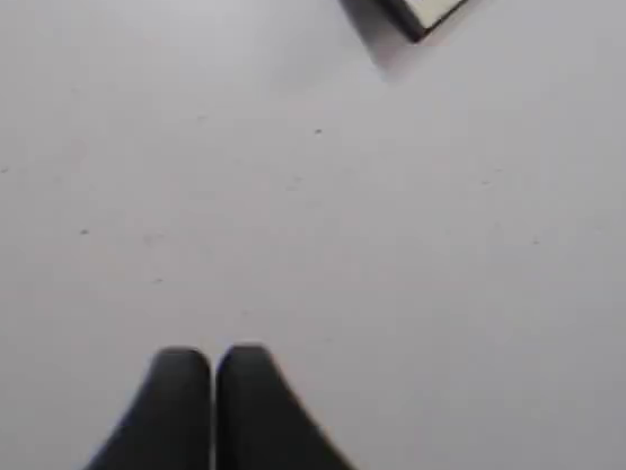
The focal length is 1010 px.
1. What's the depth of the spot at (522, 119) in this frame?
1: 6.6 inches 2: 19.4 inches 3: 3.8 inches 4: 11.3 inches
4
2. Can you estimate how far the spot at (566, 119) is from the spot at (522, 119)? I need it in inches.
0.6 inches
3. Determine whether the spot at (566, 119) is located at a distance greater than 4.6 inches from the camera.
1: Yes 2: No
1
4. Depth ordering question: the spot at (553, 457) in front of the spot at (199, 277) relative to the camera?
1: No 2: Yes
1
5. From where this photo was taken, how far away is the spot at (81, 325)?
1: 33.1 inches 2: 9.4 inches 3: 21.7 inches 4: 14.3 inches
2
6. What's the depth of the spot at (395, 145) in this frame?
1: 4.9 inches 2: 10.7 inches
2
